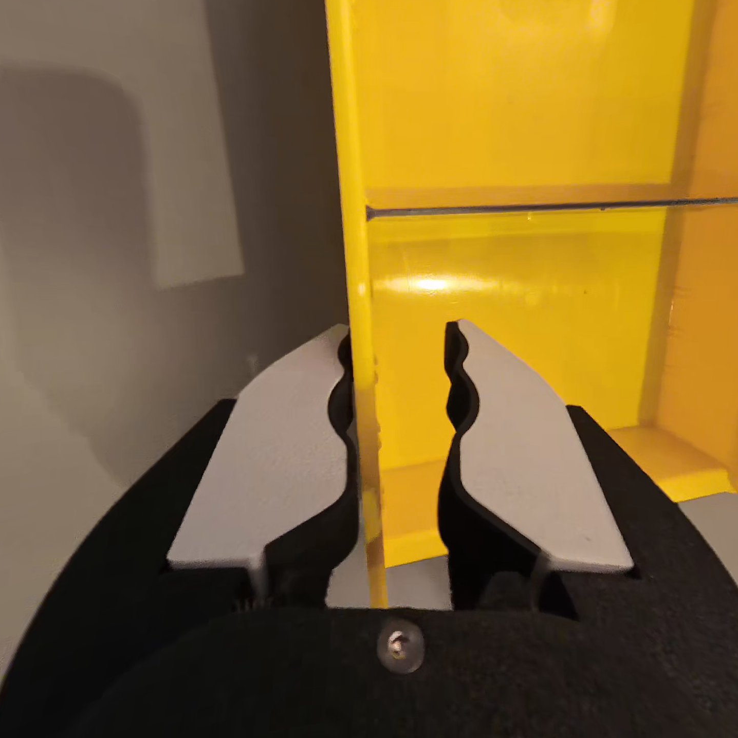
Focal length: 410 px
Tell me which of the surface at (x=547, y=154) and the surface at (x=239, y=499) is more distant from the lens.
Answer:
That's the surface at (x=547, y=154).
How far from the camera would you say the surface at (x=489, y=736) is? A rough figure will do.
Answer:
Approximately 4 cm.
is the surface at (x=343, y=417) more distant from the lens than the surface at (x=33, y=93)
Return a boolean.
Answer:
false
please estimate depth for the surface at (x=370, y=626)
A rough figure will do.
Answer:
I'd estimate 5 cm.
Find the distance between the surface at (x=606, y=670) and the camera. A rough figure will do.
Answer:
I'd estimate 5 cm.
